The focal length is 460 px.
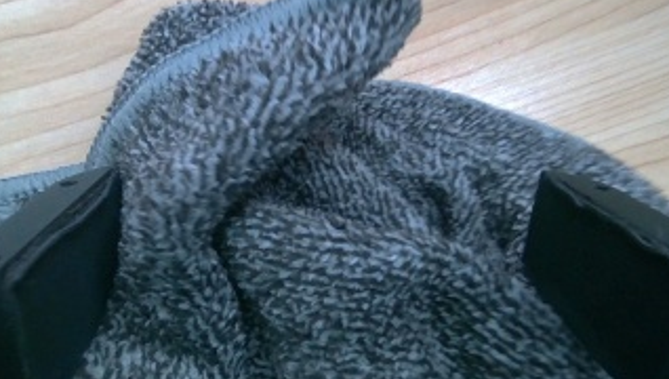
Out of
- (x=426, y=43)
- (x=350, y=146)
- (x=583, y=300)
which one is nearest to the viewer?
(x=583, y=300)

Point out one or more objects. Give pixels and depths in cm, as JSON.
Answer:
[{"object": "cloth", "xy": [327, 293], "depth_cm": 8.6}]

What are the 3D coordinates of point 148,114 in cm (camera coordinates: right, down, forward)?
(-3.6, -1.4, 8.5)

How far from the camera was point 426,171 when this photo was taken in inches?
4.32

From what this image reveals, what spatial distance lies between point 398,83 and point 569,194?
2.24 inches

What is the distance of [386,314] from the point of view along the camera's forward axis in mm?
89

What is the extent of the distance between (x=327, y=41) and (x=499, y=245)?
0.060 m

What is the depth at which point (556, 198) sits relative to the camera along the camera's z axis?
84 mm

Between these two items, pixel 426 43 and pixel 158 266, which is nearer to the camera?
pixel 158 266

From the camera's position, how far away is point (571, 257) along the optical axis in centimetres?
8.0

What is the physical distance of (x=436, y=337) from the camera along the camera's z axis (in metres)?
0.092

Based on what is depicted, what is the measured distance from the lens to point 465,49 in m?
0.148

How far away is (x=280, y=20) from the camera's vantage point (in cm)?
8.2

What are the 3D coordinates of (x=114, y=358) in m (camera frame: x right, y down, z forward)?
(-0.039, 0.030, 0.076)

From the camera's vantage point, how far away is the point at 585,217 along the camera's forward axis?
77 millimetres

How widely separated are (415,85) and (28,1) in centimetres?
11.0
